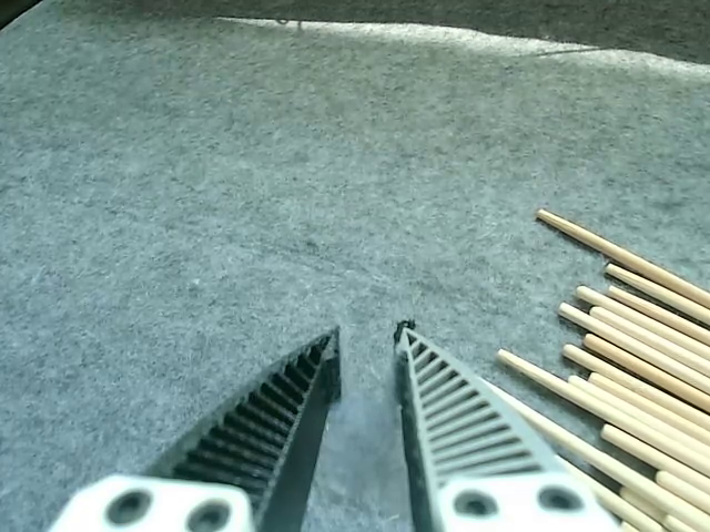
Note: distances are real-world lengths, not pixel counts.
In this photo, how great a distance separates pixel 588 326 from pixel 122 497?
187 millimetres

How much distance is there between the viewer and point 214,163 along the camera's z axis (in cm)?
29.6

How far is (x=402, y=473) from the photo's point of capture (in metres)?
0.19

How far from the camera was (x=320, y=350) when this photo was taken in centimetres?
13.3

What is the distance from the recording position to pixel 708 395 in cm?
18.6

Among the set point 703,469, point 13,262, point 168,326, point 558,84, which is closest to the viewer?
point 703,469

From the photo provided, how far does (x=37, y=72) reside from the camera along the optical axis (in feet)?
1.22

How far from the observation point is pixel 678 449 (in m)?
0.17

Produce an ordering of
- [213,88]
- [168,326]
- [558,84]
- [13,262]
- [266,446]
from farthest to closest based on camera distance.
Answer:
[213,88]
[558,84]
[13,262]
[168,326]
[266,446]

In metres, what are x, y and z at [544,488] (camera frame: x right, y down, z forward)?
(0.029, 0.034, 0.077)

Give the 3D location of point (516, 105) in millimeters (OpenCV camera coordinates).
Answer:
(95, -95, 297)

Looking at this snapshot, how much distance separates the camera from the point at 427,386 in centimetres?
11.3

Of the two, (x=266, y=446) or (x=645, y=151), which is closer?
(x=266, y=446)

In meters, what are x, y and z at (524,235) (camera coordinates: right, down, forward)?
(0.082, -0.015, 0.242)

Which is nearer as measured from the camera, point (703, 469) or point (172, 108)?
point (703, 469)

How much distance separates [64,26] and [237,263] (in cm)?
31.0

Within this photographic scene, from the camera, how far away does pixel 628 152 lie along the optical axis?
0.27 m

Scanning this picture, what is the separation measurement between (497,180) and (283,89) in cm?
15.6

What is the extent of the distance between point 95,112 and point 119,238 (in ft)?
0.40

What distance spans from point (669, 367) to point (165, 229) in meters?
0.24

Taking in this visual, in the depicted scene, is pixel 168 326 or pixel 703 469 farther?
pixel 168 326

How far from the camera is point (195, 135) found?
0.31 metres

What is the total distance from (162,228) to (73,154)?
9.7 cm
